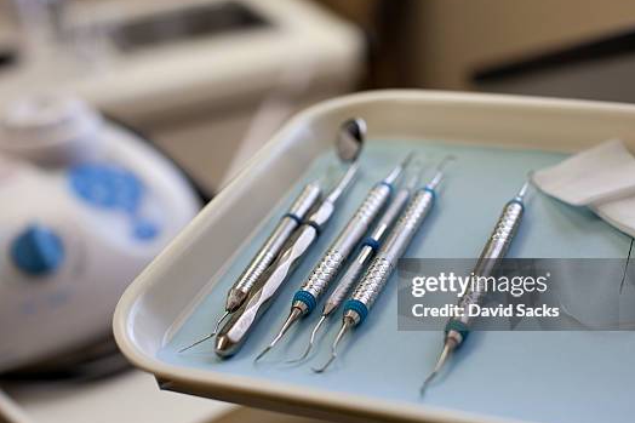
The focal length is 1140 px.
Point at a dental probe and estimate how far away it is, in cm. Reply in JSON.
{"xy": [481, 269], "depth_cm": 51.8}
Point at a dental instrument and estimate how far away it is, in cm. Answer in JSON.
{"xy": [280, 269], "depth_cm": 53.0}
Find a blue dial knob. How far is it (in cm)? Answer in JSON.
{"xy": [38, 251], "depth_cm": 77.3}
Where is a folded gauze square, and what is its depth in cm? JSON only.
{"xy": [598, 175], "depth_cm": 56.6}
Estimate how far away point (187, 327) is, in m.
0.520
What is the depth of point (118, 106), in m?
1.136
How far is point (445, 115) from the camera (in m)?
0.630
